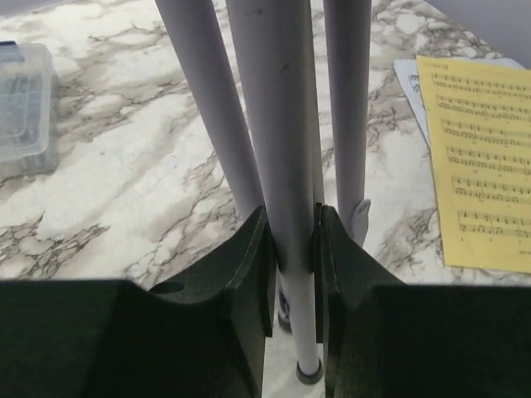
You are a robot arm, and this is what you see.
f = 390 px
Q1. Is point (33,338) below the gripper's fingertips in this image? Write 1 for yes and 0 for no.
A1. 1

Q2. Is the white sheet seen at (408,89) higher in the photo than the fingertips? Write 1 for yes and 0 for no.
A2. 1

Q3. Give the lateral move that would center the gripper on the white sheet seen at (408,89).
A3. right by 128 millimeters

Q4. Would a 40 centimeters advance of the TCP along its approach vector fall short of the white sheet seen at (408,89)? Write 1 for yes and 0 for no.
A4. 0

